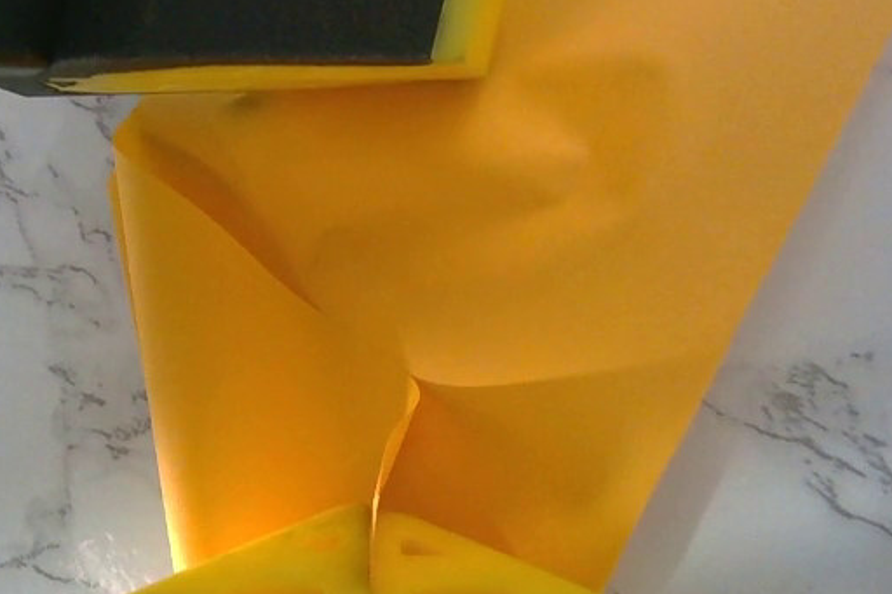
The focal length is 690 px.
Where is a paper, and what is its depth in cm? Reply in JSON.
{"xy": [544, 239], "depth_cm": 9.6}
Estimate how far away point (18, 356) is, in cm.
11.8
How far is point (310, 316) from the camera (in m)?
0.10
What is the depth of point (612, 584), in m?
0.09
